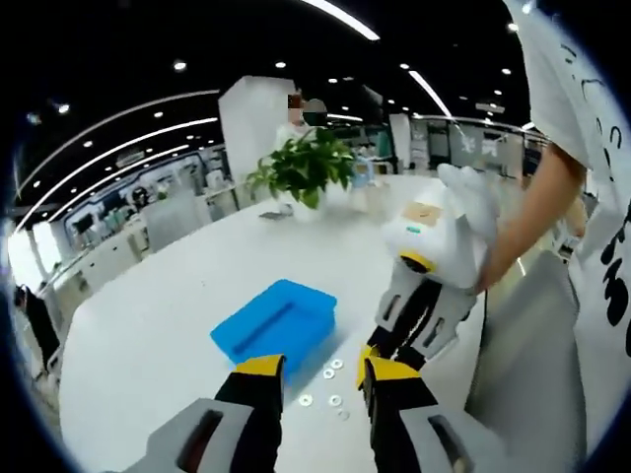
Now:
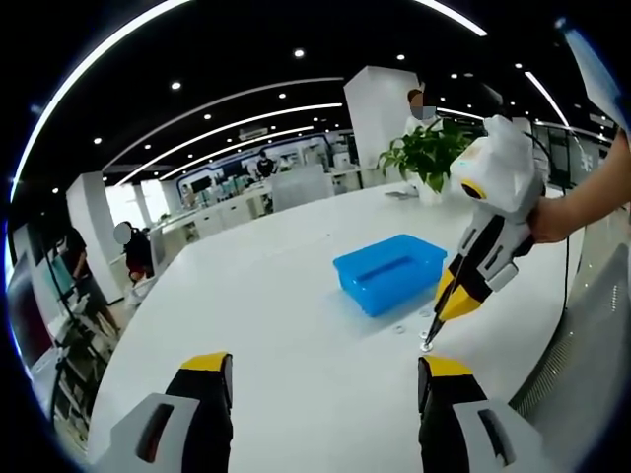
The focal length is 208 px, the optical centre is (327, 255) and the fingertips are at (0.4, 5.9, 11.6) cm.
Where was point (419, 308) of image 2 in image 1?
[320, 370]
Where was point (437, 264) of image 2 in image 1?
[327, 313]
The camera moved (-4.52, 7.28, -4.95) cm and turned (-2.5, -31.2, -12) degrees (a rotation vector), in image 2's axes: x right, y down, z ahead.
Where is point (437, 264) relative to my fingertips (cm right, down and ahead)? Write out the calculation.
In image 1: (327, 313)
Lens distortion: small
With the camera's turn undone = (327, 313) rotated by (2.5, 31.2, 12) degrees = (437, 323)
Parallax in y = 323 - 264 = 59 px
Pixels from centre = 323 - 255 = 68 px
Depth = (focal length · move down - pixels from centre · move ahead) / parallax = (208 · 7.28 - 68 · (-4.95)) / 59 = (1514.24 - (-336.6)) / 59 = 1850.84 / 59 = 31.4 cm
Right of the camera ≈ 18.4 cm
Down from the camera ≈ 1.6 cm
Offset = (right, down, depth) - fingertips = (18.4, 1.6, 31.4) - (0.4, 5.9, 11.6) = (18.0, -4.3, 19.8) cm
Between the fingers? no
